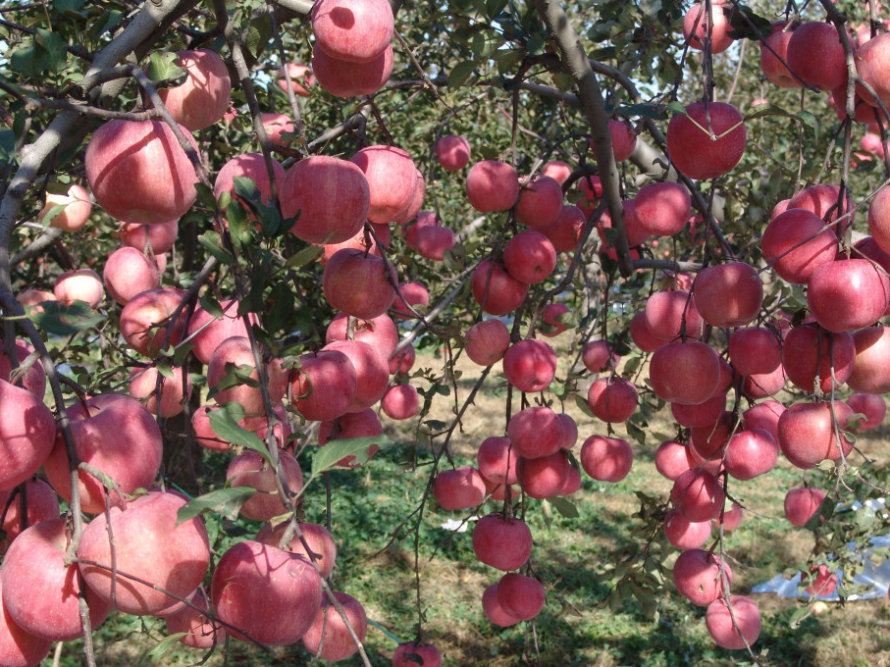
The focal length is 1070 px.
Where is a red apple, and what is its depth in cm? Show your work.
Position in the image: (144, 554)
Edge pixels: (80, 572), (206, 537)
Size in the image = √((206 − 80)² + (572 − 537)²) = 131 px
Physical size ≈ 8.7 cm
Distance from the camera = focal length × physical size ÷ size in the image = 1070 × 8.7 ÷ 131 = 71.1 cm
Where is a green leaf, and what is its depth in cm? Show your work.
Position in the image: (345, 451)
Edge pixels: (312, 462), (388, 436)
Size in the image = √((388 − 312)² + (462 − 436)²) = 80 px
Physical size ≈ 5.4 cm
Distance from the camera = focal length × physical size ÷ size in the image = 1070 × 5.4 ÷ 80 = 72.2 cm
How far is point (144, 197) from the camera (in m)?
0.826
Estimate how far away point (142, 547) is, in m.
0.705
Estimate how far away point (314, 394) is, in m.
0.958
